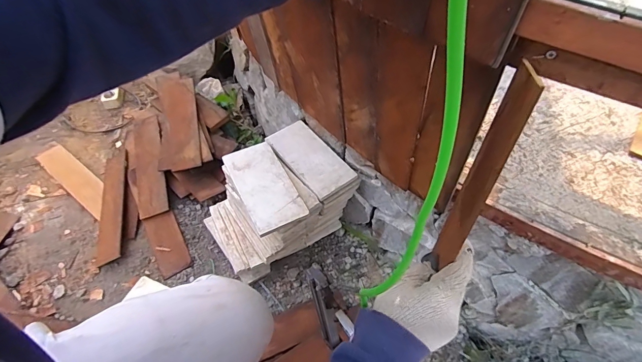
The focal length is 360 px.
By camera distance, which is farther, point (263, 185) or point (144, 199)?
point (144, 199)

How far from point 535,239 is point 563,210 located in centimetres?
6.2

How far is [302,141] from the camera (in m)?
0.789

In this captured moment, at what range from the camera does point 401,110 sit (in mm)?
520

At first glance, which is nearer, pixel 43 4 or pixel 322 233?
pixel 43 4

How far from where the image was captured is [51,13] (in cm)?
19.9

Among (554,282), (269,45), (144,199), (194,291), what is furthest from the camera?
(144,199)

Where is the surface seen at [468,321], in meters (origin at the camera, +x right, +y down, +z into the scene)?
(0.330, 0.314, 0.804)

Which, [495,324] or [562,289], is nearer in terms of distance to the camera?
[562,289]

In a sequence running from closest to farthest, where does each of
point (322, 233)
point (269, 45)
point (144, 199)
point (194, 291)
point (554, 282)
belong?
1. point (194, 291)
2. point (554, 282)
3. point (269, 45)
4. point (322, 233)
5. point (144, 199)

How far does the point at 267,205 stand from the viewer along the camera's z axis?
0.671 metres

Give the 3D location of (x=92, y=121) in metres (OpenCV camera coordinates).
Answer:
(-0.775, -0.200, 1.213)

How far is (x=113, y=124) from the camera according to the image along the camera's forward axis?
1.203 m

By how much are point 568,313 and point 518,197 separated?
24.8 centimetres

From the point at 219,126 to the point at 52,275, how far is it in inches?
22.53

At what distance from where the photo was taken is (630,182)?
579mm

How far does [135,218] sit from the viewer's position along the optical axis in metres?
0.951

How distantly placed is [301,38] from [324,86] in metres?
0.090

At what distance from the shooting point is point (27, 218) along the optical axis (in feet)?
3.212

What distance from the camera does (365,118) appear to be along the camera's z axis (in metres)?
0.601

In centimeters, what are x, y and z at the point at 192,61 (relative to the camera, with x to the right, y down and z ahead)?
(-46.0, -42.5, 127.8)

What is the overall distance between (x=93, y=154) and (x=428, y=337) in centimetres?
112.6

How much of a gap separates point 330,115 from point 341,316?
370 millimetres
